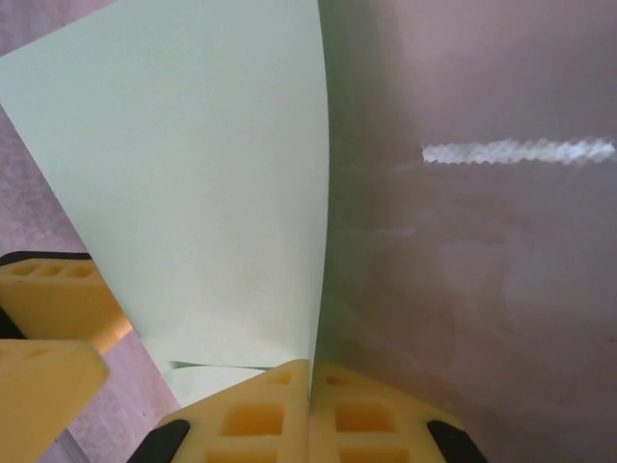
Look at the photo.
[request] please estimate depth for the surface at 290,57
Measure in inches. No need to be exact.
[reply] Approx. 3 in
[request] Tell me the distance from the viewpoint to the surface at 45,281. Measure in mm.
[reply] Approx. 130 mm
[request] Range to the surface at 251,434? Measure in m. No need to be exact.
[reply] Approx. 0.07 m
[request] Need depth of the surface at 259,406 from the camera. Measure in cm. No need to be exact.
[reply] Approx. 7 cm
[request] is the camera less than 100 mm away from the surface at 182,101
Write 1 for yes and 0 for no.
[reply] 1
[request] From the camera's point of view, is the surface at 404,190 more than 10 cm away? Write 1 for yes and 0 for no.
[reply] 0
